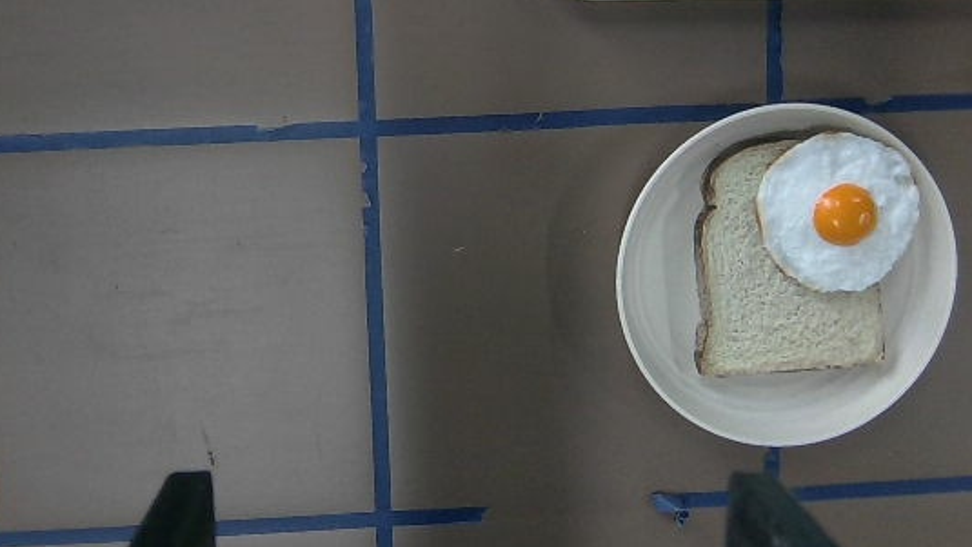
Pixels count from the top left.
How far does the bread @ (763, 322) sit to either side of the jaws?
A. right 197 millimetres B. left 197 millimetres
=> A. right 197 millimetres
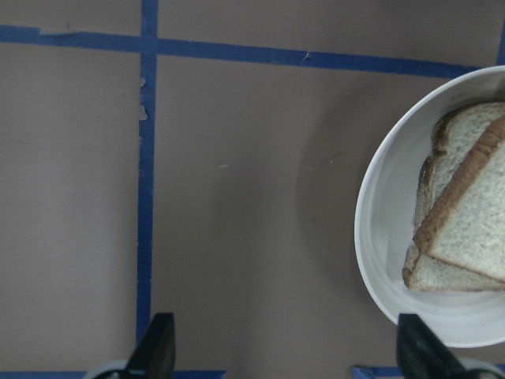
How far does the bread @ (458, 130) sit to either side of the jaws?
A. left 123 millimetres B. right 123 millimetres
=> B. right 123 millimetres
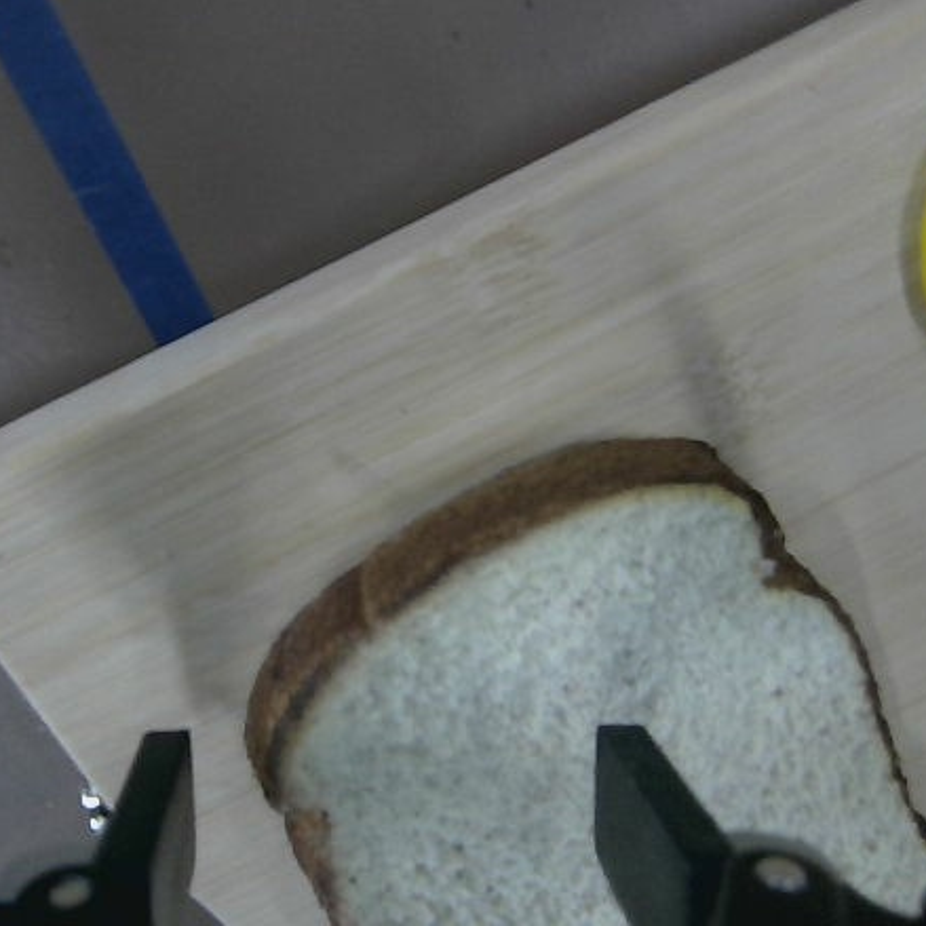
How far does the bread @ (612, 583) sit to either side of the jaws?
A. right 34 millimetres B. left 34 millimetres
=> A. right 34 millimetres
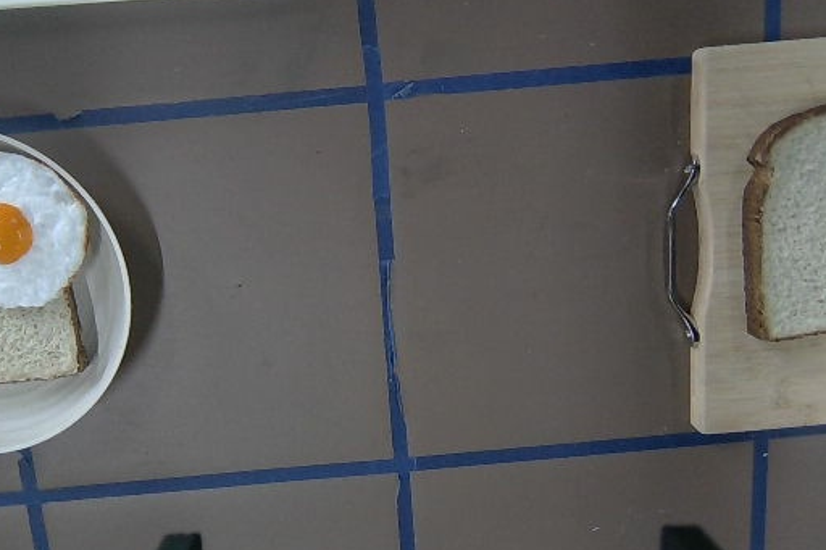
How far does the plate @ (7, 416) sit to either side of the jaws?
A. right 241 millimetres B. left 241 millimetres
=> B. left 241 millimetres
